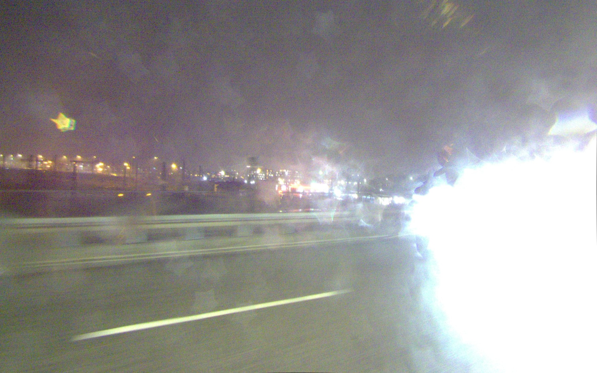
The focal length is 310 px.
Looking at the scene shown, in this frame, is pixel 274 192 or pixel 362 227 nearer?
pixel 362 227

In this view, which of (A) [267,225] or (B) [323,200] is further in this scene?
(B) [323,200]

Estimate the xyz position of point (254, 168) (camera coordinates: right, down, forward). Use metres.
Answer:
(-3.36, -1.44, 22.37)

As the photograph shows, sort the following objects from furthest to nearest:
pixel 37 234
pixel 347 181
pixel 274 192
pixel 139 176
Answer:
pixel 347 181 → pixel 139 176 → pixel 274 192 → pixel 37 234

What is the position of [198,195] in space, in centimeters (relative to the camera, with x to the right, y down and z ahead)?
(-351, 23, 1048)

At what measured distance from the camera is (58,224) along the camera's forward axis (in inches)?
251

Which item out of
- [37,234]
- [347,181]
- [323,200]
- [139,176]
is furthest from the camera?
[347,181]

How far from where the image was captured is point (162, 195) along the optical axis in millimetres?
9950

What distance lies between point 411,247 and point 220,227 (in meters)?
5.30

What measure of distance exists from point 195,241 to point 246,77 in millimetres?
6874

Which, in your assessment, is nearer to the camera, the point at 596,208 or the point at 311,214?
the point at 311,214

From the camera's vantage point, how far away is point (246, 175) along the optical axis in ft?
72.3

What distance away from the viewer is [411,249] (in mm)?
7344

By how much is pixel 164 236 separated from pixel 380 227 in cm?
673

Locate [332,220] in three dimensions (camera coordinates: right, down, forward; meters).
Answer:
(1.14, 1.09, 11.09)

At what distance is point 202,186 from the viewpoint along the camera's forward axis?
10.5 metres

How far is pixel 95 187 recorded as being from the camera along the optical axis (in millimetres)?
9111

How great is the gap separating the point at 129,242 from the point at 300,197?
21.9ft

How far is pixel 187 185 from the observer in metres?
10.2

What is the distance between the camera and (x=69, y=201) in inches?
350

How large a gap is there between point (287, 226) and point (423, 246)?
3857mm

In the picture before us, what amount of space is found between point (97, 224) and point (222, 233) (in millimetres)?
2841

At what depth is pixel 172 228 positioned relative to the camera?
8357 millimetres
